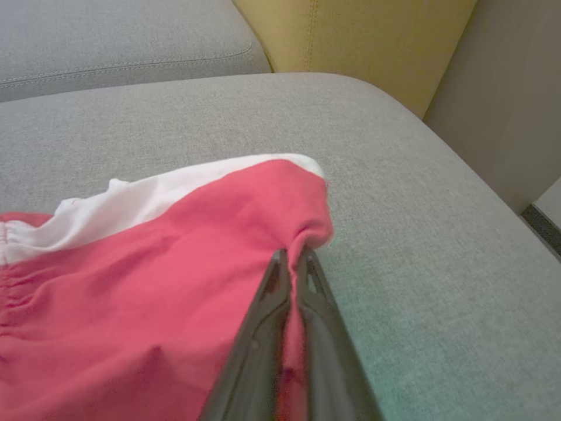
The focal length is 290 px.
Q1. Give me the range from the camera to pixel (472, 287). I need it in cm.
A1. 17.1 cm

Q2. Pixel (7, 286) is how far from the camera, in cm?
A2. 13.2 cm

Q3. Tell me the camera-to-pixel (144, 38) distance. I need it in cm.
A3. 44.4 cm

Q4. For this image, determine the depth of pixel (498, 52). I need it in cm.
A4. 44.9 cm

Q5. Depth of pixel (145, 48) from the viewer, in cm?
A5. 43.7 cm

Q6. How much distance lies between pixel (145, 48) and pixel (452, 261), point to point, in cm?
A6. 48.3 cm

